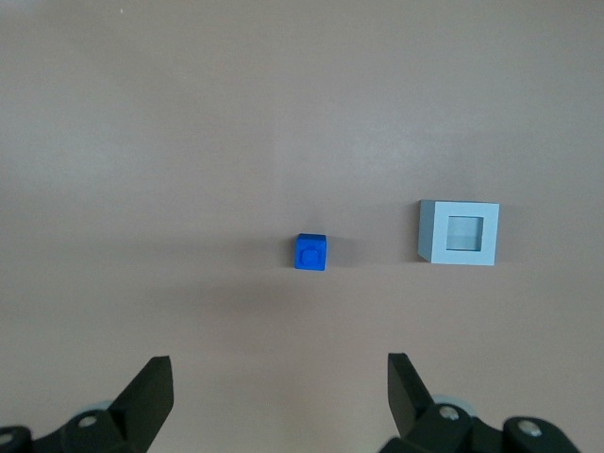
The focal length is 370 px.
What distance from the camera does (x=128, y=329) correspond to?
645mm

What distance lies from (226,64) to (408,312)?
510mm

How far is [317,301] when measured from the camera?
24.56 inches

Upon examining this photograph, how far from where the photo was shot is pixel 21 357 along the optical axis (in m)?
0.661

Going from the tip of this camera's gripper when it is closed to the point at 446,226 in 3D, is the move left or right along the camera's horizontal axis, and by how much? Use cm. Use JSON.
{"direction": "right", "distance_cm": 21.1}

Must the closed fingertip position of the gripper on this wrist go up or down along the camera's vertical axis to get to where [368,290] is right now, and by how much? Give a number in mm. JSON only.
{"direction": "down", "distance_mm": 54}

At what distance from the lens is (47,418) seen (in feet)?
2.209

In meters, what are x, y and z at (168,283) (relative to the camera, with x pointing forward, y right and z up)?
(0.632, -0.240, -0.099)

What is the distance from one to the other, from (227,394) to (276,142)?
17.84 inches

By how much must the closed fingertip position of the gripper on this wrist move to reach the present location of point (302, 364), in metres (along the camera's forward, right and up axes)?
(0.484, 0.003, -0.189)

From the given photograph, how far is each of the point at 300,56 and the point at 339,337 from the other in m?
0.472

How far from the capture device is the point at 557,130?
1.882 ft

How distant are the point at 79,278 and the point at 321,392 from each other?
1.551ft

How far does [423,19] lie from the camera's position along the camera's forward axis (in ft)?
1.847

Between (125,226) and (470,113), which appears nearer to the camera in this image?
(470,113)

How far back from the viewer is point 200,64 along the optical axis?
0.587 metres

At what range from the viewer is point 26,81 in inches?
23.72

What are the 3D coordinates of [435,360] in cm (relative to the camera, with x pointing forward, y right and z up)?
(62.7, 22.4, -23.2)

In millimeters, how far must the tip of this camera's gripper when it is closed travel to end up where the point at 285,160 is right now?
473

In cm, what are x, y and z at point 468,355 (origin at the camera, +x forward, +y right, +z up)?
(62.3, 28.0, -22.1)

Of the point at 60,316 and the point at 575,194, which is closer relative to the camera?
the point at 575,194

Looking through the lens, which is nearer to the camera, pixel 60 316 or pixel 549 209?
pixel 549 209

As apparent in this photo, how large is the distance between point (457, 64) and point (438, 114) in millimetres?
82

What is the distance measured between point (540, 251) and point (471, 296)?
0.440 feet

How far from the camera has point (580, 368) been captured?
24.24 inches
